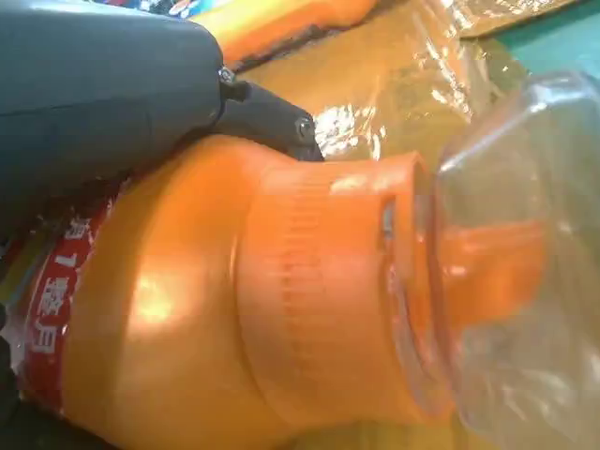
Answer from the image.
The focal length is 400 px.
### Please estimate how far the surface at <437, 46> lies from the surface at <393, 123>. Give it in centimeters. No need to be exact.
Roughly 10 cm.

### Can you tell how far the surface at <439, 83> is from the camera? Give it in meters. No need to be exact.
Roughly 0.25 m.

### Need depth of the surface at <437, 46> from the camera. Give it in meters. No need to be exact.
Roughly 0.29 m.

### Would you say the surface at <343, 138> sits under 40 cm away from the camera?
Yes.

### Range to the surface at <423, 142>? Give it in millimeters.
Roughly 211 mm.

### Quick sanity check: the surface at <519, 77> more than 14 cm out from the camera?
Yes.

